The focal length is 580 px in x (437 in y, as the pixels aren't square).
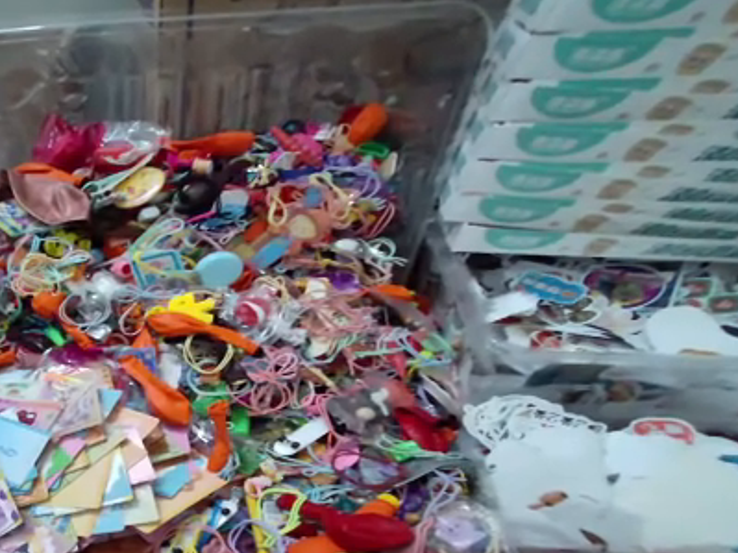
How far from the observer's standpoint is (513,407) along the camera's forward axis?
1.738 ft

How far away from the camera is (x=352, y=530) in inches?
15.08

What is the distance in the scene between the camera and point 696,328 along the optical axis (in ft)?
2.187

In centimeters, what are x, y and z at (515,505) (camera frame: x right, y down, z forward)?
(10.5, 20.9, 45.5)

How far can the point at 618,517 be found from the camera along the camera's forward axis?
1.487ft

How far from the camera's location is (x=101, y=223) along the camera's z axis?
0.577m

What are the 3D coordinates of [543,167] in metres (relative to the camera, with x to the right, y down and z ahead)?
(0.111, -0.096, 0.599)

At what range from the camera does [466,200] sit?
24.50 inches

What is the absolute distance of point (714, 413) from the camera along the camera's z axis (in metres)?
0.617

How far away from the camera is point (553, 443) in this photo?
1.652 feet

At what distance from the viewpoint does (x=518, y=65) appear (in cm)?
56.7
